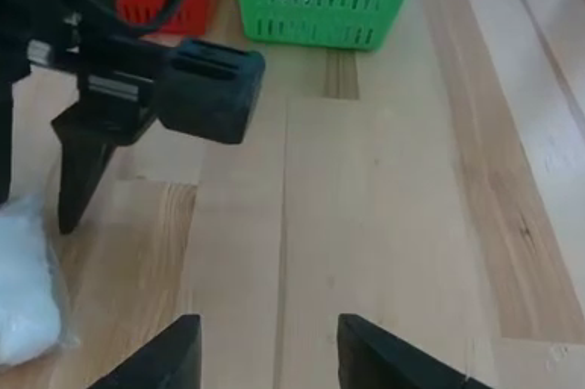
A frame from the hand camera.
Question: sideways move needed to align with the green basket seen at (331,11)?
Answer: 5.0 centimeters to the right

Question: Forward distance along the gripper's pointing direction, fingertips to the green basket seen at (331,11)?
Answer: 23.5 centimeters

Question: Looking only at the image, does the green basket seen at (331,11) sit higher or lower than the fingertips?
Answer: higher

